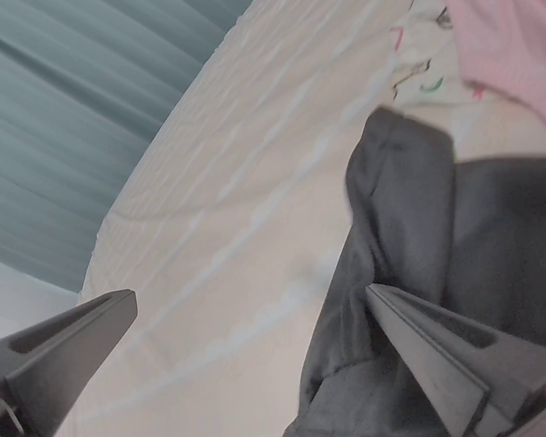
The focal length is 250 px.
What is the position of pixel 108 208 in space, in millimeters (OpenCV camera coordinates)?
(-1048, -30, 1420)

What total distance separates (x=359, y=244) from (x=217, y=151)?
26.8 cm

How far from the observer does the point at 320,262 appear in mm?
152

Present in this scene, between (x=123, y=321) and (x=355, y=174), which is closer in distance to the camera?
(x=123, y=321)

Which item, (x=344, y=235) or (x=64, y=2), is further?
(x=64, y=2)

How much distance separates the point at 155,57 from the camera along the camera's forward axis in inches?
37.34

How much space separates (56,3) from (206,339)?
1.428 metres

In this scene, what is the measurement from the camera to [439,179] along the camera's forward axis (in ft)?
0.336

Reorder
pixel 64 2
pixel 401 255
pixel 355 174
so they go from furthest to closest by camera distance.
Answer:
1. pixel 64 2
2. pixel 355 174
3. pixel 401 255

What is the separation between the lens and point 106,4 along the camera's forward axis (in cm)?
70.4

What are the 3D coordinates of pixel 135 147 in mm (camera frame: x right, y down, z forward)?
(-751, -368, 1212)

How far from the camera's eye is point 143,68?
96.2 cm

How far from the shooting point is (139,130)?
1.163 metres

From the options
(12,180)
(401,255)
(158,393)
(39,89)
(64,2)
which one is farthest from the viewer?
(12,180)

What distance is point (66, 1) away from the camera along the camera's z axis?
61.8 cm

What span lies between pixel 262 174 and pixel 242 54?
0.383 meters

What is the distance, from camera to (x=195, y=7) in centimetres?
85.0

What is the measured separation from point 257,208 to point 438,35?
7.33 inches

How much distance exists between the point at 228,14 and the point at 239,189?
114.2 centimetres

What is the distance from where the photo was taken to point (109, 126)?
108.2cm

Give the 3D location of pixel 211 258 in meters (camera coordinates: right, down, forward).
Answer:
(-0.058, 0.040, 0.241)

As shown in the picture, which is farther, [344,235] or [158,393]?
[158,393]

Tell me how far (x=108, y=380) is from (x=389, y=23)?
0.575 m
